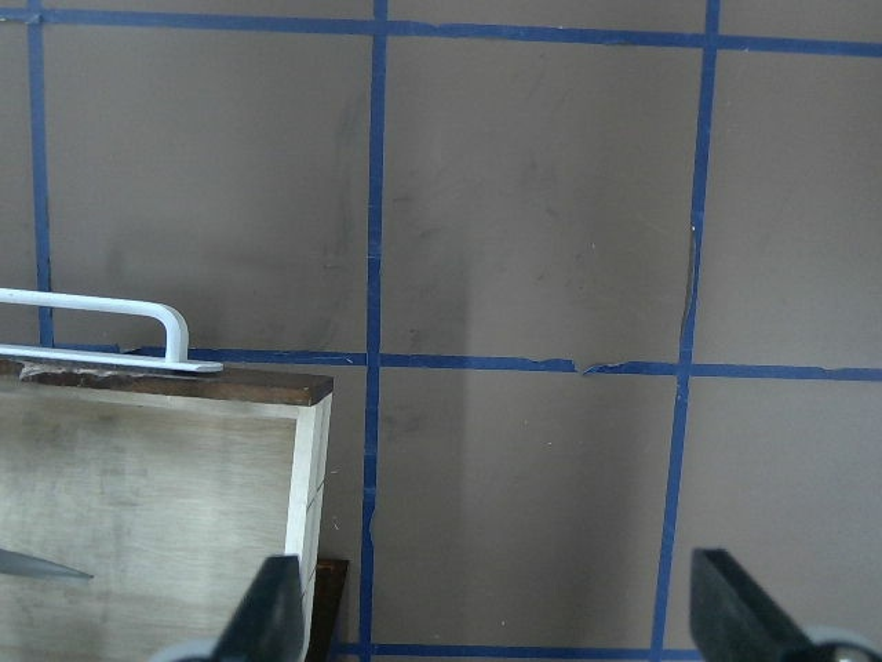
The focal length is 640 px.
Operator: How much farther forward along the approach axis is the scissors than the fingertips, in inches? Reply in plain English.
Robot: Roughly 7.9 inches.
Operator: Gripper needs to go left or right to reach the scissors? Reply in plain English.
Robot: Hmm, left.
